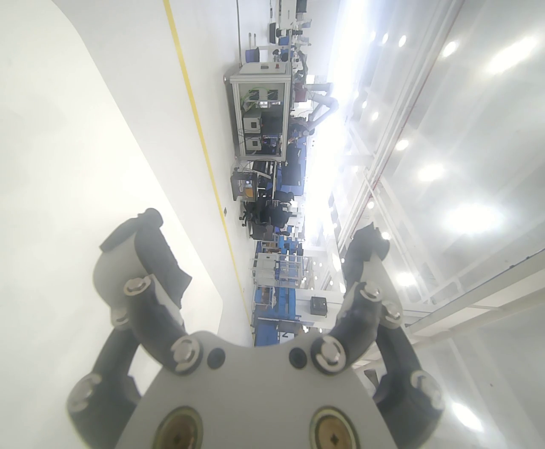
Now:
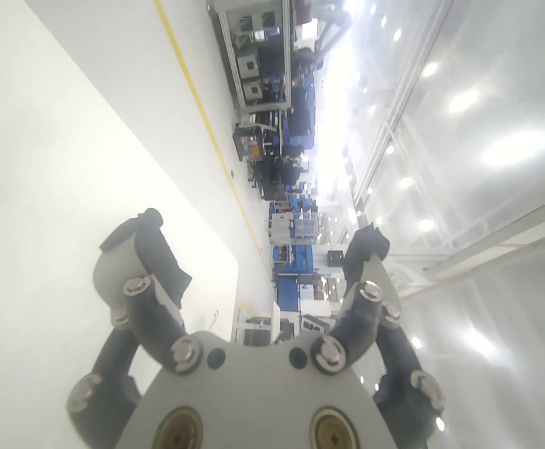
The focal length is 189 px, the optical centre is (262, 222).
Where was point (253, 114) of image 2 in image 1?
[251, 161]
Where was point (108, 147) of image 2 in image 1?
[142, 202]
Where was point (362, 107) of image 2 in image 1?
[347, 166]
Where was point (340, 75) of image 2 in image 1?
[329, 140]
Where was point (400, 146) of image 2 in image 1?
[379, 203]
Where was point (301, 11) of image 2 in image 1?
[299, 93]
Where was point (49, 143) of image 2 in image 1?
[106, 203]
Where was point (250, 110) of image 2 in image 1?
[249, 158]
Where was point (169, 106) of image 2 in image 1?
[178, 150]
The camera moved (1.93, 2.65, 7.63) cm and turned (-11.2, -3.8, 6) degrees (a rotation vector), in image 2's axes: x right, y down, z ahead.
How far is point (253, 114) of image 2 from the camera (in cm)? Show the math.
In image 1: (251, 161)
Lens distortion: small
Without the rotation = (251, 161) rotated by (11.2, 3.8, -6) degrees = (254, 118)
Shift in y = 118 - 114 = 4 px, too small to triangulate
Estimated depth ≈ 315.5 cm
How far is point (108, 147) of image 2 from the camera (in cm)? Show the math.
In image 1: (142, 202)
Lens distortion: small
Without the rotation = (142, 202) rotated by (11.2, 3.8, -6) degrees = (152, 177)
Shift in x = 152 - 108 = 44 px
Pixels from centre = 152 - 262 = -110 px
Depth = (focal length * move right - pixels from centre * move ahead) / shift = (189 * 1.93 - (-110) * 7.63) / 44 = (364.77 - (-839.3)) / 44 = 1204.07 / 44 = 27.4 cm
